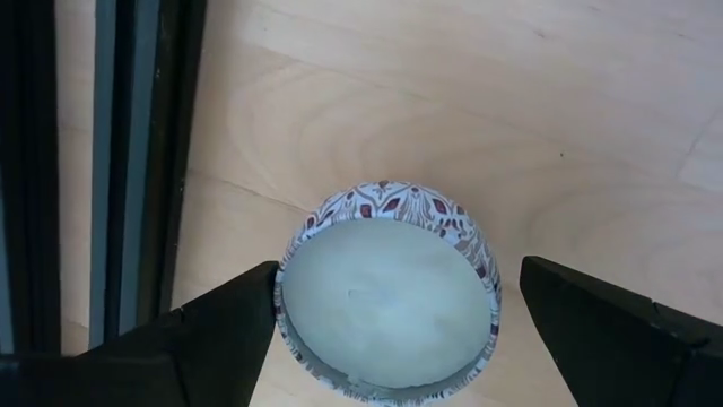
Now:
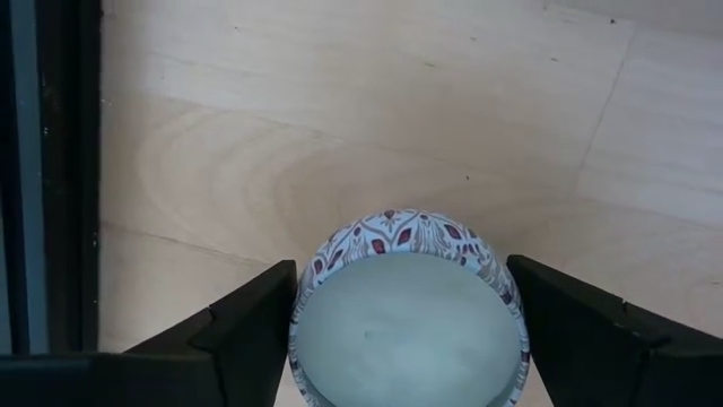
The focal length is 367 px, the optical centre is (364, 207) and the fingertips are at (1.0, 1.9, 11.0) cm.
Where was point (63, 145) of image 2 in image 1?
[170, 87]
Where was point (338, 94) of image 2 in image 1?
[440, 58]
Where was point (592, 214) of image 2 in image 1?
[695, 201]
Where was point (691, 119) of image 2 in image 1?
out of view
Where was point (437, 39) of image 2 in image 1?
[556, 5]
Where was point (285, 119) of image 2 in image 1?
[382, 80]
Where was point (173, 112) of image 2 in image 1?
[271, 65]
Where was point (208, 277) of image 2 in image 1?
[280, 230]
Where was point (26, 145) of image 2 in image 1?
[139, 84]
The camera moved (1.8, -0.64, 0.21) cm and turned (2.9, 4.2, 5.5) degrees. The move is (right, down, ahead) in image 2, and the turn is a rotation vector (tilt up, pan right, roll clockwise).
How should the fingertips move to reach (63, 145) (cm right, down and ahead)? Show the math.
Match in image 1: (170, 87)
Lens distortion: small
Corrected for the turn = (170, 87) rotated by (-2.9, -4.2, -5.5) degrees = (127, 123)
Disparity in x = 127 − 63 = 64 px
Pixels from centre = 127 − 364 = -237 px
Depth = (focal length × move right − pixels from centre × move ahead) ÷ disparity = (367 × 1.8 − (-237) × 0.21) ÷ 64 = (660.6 − (-49.77)) ÷ 64 = 710.37 ÷ 64 = 11.1 cm
Right of the camera = (x − centre x) × depth ÷ focal length = (63 − 364) × 11.1 ÷ 367 = -9.1 cm
Down from the camera = (y − centre y) × depth ÷ focal length = (145 − 207) × 11.1 ÷ 367 = -1.9 cm
From the fingertips = (right, down, depth) − fingertips = (-9.1, -1.9, 11.1) − (1.0, 1.9, 11.0) = (-10.1, -3.8, 0.1) cm
Between the fingers? no
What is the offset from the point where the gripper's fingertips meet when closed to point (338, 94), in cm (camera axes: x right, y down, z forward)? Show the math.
Match in image 1: (440, 58)
Lens distortion: small
Corrected for the turn = (440, 58) rotated by (-2.9, -4.2, -5.5) degrees = (398, 76)
Disparity in x = 398 − 338 = 60 px
Pixels from centre = 398 − 364 = 34 px
Depth = (focal length × move right − pixels from centre × move ahead) ÷ disparity = (367 × 1.8 − 34 × 0.21) ÷ 60 = (660.6 − 7.14) ÷ 60 = 653.46 ÷ 60 = 10.9 cm
Right of the camera = (x − centre x) × depth ÷ focal length = (338 − 364) × 10.9 ÷ 367 = -0.8 cm
Down from the camera = (y − centre y) × depth ÷ focal length = (94 − 207) × 10.9 ÷ 367 = -3.4 cm
From the fingertips = (right, down, depth) − fingertips = (-0.8, -3.4, 10.9) − (1.0, 1.9, 11.0) = (-1.8, -5.3, -0.1) cm
Between the fingers? no
